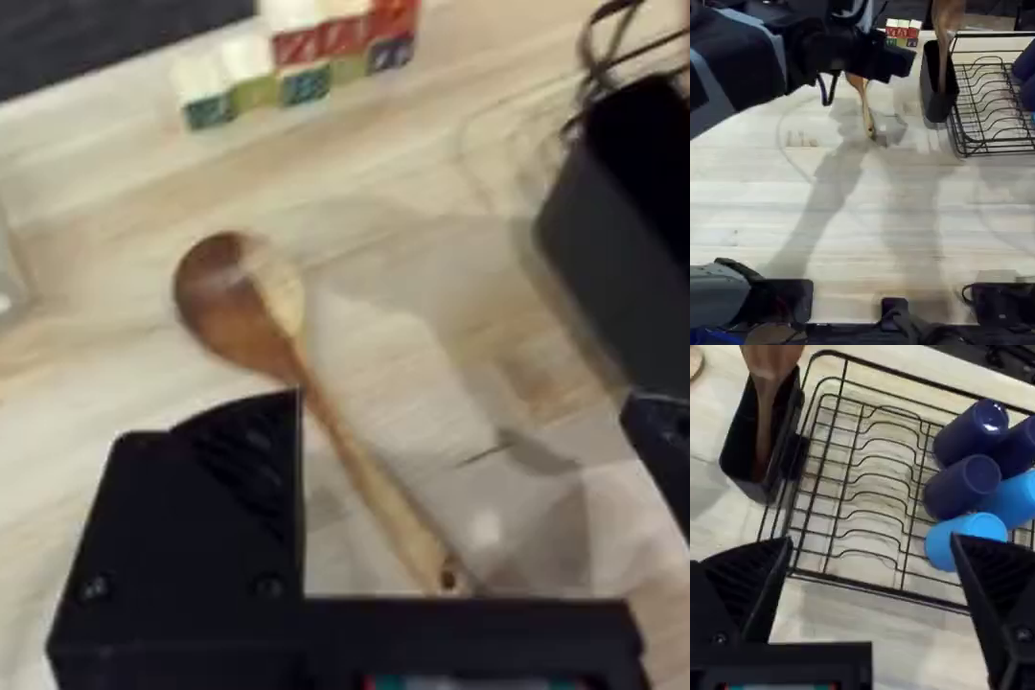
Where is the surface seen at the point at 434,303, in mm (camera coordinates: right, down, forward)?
(52, -24, 411)

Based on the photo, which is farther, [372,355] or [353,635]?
[372,355]

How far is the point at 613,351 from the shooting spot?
36.3 cm

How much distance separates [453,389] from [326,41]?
0.709 feet

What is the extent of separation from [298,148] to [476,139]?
11.4cm

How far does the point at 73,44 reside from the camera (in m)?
1.531

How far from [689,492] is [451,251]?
27.9 cm

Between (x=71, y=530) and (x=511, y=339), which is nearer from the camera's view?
(x=71, y=530)

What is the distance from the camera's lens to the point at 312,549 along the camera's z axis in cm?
36.1

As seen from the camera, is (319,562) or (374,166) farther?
(374,166)

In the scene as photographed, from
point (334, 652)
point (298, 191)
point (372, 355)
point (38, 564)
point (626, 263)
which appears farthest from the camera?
point (298, 191)

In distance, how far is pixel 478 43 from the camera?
47.4 centimetres

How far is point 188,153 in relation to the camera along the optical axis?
430mm

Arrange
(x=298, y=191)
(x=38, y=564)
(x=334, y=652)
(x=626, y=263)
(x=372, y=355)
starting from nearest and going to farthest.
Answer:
(x=334, y=652)
(x=626, y=263)
(x=38, y=564)
(x=372, y=355)
(x=298, y=191)

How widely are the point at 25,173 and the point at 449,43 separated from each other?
0.940ft

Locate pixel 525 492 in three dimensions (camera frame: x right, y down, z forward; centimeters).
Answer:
(9.7, 7.9, 38.0)

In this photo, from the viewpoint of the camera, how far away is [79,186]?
16.42 inches

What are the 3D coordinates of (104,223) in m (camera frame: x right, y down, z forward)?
(-0.144, -0.073, 0.411)

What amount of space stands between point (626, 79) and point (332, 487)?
335 millimetres

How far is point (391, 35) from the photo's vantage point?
430 millimetres

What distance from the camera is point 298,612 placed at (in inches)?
4.22

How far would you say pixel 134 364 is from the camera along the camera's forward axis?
0.385 m

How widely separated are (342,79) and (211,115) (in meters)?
0.088
